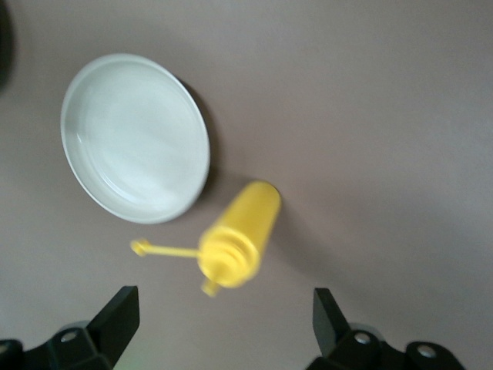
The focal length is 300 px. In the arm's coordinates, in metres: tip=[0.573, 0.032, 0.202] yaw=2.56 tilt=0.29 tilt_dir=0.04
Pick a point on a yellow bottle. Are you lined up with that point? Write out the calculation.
Yellow bottle: pixel (232, 246)
Spot straight below the gripper: (274, 197)
Gap right in the image: about -0.015 m
Gap up in the image: about -0.003 m
Image right, in the arm's axes = (cos(yaw), sin(yaw)) = (cos(2.56), sin(2.56)) = (-0.836, 0.549)
Image up, in the arm's axes = (-sin(yaw), cos(yaw)) = (-0.549, -0.836)
Move = gap right * image right + gap up * image up = -0.015 * (-0.836, 0.549) + (-0.003) * (-0.549, -0.836) = (0.014, -0.006) m
New position = tip + move = (0.573, 0.032) + (0.014, -0.006) = (0.587, 0.026) m
Distance to move = sqrt(0.014^2 + (-0.006)^2) = 0.015 m
Lined up (within 0.02 m)? 0.015 < 0.02, so yes
